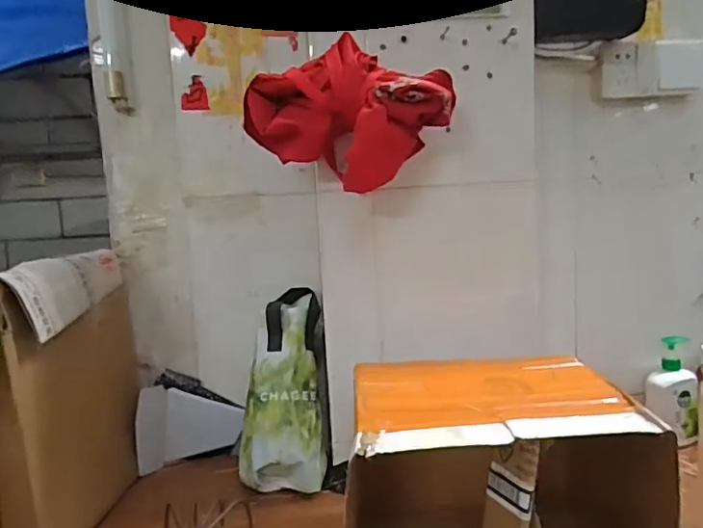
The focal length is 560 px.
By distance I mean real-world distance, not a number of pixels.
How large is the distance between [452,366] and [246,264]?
0.45m

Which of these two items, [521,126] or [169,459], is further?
[169,459]

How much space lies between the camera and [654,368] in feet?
3.38

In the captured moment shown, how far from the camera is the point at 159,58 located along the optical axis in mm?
956

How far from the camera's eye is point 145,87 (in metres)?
0.96

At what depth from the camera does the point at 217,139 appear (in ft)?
3.20

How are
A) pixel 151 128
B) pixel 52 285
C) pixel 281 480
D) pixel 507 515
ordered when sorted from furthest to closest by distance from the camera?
pixel 151 128 > pixel 281 480 > pixel 52 285 > pixel 507 515

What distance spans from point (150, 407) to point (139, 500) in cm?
14.9

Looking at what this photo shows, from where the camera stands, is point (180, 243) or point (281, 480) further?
point (180, 243)

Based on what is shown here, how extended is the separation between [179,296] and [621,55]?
0.90 metres

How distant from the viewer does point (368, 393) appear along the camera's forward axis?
678 millimetres

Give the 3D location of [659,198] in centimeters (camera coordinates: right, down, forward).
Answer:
(57.4, -12.1, 103.8)

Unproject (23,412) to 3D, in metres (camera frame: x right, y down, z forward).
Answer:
(-0.393, 0.178, 0.667)

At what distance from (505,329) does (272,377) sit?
1.246 ft

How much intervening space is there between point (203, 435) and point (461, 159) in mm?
662

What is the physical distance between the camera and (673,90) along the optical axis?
0.97m

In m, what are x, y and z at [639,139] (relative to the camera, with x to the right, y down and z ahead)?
(0.524, -0.227, 1.010)

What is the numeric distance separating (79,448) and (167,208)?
42.3cm

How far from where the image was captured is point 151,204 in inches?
39.17

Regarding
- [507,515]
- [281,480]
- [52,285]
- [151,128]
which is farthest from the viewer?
[151,128]

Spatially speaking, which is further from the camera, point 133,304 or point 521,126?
point 133,304

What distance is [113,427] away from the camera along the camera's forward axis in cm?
87.3

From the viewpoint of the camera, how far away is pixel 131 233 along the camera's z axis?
100.2 cm
